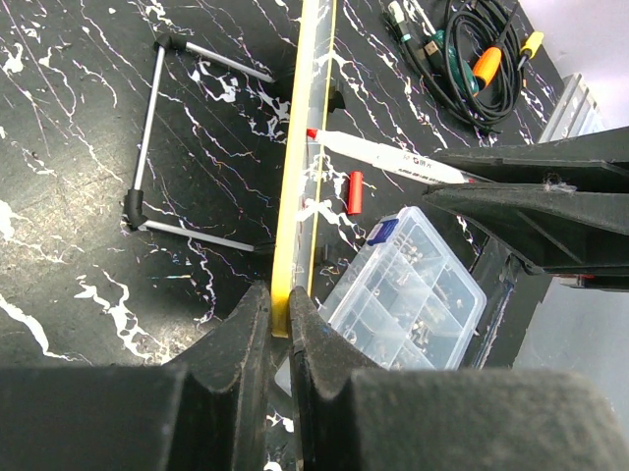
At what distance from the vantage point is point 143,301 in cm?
28.5

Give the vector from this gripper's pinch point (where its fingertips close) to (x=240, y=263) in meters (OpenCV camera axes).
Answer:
(-0.046, 0.003, 0.183)

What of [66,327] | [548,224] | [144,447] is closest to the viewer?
[144,447]

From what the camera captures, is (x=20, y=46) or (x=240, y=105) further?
(x=240, y=105)

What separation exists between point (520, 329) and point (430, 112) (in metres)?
0.286

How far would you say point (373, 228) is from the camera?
1.373ft

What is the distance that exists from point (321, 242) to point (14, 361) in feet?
0.798

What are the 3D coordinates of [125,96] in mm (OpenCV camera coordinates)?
(-137, -101, 299)

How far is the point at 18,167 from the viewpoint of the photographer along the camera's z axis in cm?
25.2

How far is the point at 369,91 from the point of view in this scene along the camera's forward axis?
44.5 cm

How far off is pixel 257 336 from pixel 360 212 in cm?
31.7

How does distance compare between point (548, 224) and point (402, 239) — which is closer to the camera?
point (548, 224)

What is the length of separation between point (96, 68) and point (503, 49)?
1.690ft

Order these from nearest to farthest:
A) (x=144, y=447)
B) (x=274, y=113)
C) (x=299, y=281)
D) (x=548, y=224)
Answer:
(x=144, y=447)
(x=299, y=281)
(x=548, y=224)
(x=274, y=113)

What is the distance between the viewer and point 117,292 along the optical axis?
10.86 inches

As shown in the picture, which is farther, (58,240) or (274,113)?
(274,113)

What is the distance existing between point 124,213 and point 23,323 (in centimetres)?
9.2

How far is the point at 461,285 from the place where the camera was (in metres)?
0.421

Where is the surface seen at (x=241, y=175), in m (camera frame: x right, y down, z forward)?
(-0.060, -0.049, 0.345)

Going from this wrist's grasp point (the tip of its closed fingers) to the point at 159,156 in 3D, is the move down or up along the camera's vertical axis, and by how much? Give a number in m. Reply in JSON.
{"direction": "up", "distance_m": 0.078}

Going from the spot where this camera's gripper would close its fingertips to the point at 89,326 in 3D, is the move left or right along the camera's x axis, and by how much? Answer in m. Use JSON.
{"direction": "left", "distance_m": 0.132}

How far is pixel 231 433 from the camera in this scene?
2.02 inches

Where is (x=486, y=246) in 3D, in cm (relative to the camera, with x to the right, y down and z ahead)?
(20.7, 1.4, 52.4)

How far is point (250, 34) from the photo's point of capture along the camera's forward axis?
370 millimetres

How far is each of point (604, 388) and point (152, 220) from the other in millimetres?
679

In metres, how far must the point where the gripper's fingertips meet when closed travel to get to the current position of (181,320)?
0.176

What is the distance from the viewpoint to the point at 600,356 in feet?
2.118
